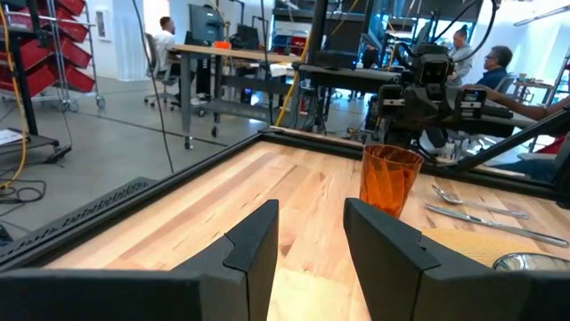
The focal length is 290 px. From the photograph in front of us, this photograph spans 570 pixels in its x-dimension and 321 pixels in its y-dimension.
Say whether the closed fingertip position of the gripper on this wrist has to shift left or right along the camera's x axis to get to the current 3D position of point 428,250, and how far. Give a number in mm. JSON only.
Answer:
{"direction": "right", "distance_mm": 22}

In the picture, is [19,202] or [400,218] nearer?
[400,218]

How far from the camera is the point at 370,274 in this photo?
0.083 meters

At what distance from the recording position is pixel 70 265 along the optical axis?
31.5 cm

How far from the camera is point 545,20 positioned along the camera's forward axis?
3974mm

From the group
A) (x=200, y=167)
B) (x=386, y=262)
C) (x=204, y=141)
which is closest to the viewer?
(x=386, y=262)

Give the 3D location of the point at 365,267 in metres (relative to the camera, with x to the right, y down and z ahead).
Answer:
(0.024, 0.032, 0.087)

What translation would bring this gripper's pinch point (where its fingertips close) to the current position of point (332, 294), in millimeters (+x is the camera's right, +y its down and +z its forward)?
(40, 125, 207)

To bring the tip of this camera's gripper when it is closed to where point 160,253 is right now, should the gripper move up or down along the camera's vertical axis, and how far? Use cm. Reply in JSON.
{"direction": "down", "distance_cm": 9.1}

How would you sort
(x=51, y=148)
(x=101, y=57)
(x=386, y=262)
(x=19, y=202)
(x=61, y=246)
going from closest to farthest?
(x=386, y=262) → (x=61, y=246) → (x=19, y=202) → (x=51, y=148) → (x=101, y=57)

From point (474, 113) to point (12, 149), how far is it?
121.67 inches

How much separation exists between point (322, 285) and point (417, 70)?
45.4 cm

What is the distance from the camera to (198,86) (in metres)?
3.860

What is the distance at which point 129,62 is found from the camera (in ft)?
17.820

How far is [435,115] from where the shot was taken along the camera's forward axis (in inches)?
18.72

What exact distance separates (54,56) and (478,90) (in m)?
4.591

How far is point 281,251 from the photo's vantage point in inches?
14.80

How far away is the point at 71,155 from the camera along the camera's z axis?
256.6cm

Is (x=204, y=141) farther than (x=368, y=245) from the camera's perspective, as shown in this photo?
Yes

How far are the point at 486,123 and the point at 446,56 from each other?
1.574ft

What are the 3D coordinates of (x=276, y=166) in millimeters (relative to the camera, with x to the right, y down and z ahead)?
(-25, 7, 657)

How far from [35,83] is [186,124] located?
2.020 meters

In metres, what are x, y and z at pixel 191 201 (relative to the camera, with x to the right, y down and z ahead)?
(-0.158, 0.062, 0.471)

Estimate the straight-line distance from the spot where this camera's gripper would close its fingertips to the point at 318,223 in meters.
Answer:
0.350

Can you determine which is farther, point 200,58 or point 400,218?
point 200,58

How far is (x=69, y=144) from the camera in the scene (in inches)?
108.32

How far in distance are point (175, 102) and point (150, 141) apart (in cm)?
141.5
